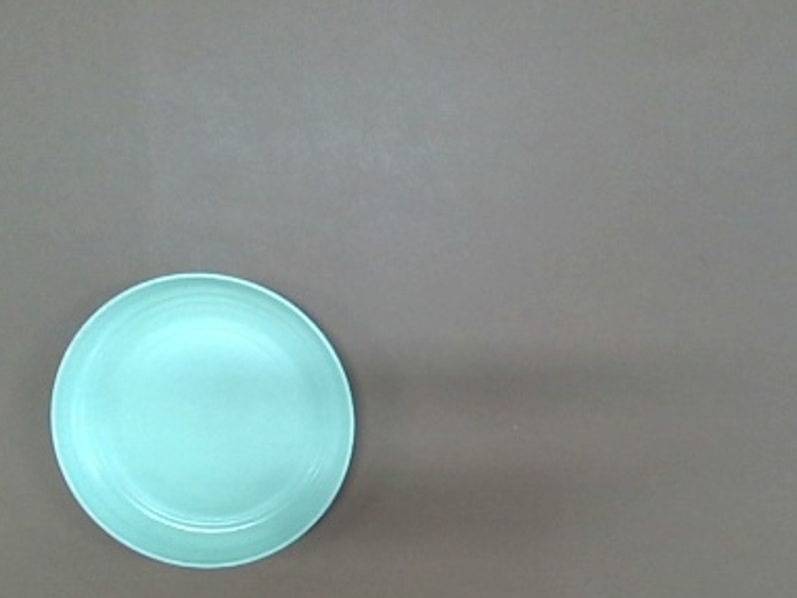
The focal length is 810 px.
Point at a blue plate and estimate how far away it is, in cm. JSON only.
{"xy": [203, 415], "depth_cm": 55.0}
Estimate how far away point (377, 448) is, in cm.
56.1
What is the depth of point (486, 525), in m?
0.571
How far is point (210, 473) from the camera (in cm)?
55.6
